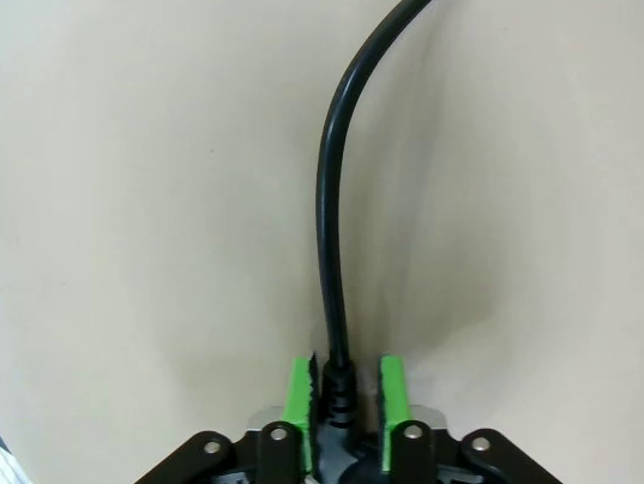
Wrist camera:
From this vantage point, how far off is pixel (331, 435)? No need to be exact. 14 centimetres
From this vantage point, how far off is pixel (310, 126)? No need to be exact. 14 centimetres
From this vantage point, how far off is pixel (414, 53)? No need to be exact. 13 centimetres
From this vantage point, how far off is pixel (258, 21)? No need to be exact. 13 centimetres
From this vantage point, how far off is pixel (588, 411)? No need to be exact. 16 centimetres
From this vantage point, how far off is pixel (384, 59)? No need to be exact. 13 centimetres
